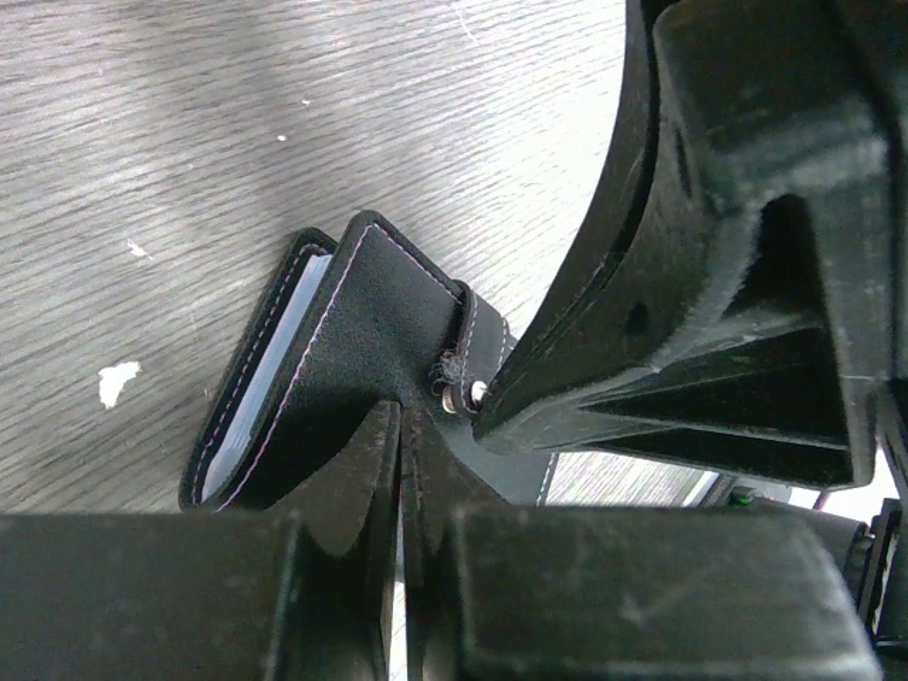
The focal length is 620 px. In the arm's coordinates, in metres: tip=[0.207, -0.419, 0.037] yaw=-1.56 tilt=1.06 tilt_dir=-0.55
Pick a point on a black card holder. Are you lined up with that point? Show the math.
Black card holder: pixel (371, 332)
Where the gripper would land if lowered vertically: (396, 417)
Error right in the image ≈ -0.008 m
Error up in the image ≈ 0.021 m
Image right, in the arm's axes = (cos(yaw), sin(yaw)) = (cos(-1.56), sin(-1.56)) = (0.011, -1.000)
Image up, in the arm's axes = (-sin(yaw), cos(yaw)) = (1.000, 0.011)
Move = error right × image right + error up × image up = -0.008 × (0.011, -1.000) + 0.021 × (1.000, 0.011) = (0.021, 0.008) m
Goal = tip + move = (0.207, -0.419) + (0.021, 0.008) = (0.228, -0.411) m
Length of the move = √(0.021² + 0.008²) = 0.022 m
Lined up (within 0.02 m)? 0.022 ≥ 0.02, so no
